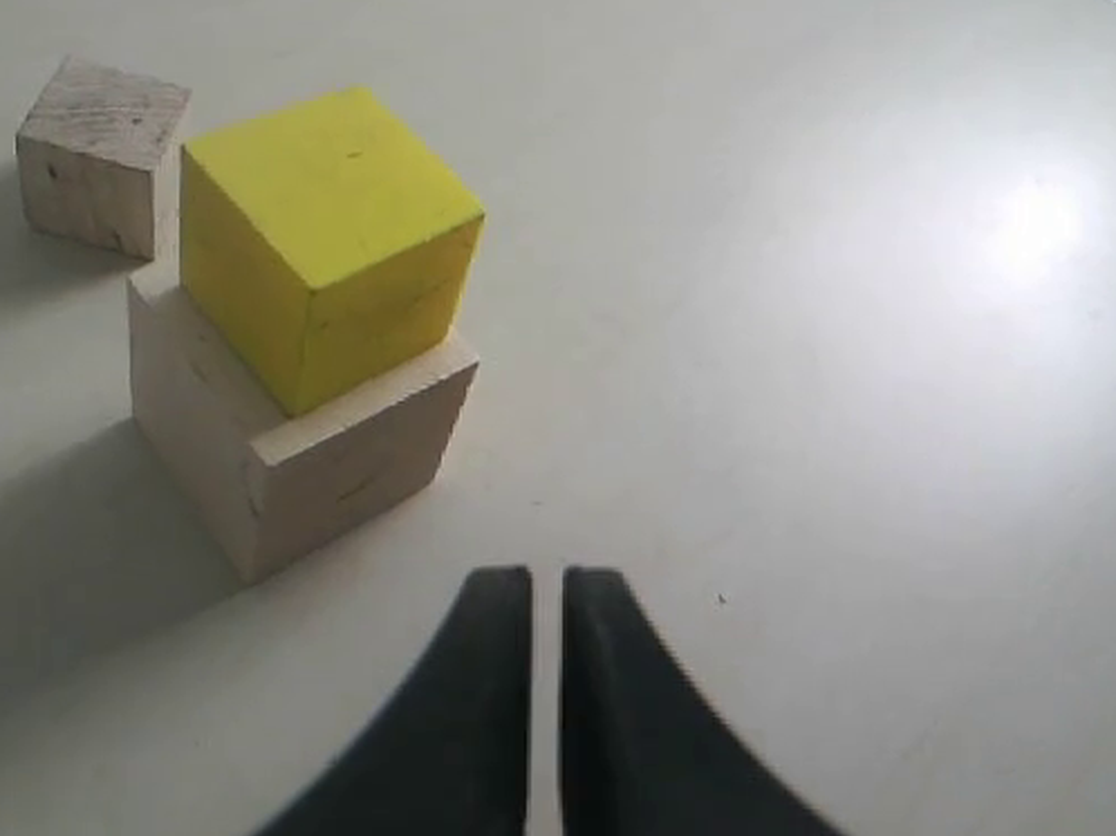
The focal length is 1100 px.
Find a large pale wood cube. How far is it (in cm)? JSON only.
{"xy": [317, 451], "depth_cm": 32.5}
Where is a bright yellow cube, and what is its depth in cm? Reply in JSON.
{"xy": [326, 247], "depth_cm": 28.7}
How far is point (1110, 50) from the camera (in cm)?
77.1
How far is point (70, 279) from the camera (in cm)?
42.8
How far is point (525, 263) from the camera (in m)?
0.50
